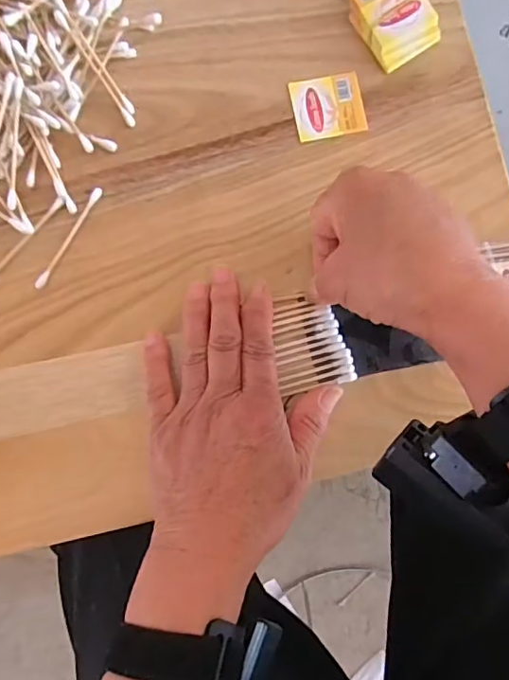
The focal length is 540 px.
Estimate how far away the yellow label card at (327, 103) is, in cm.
33.6
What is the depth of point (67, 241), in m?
0.323
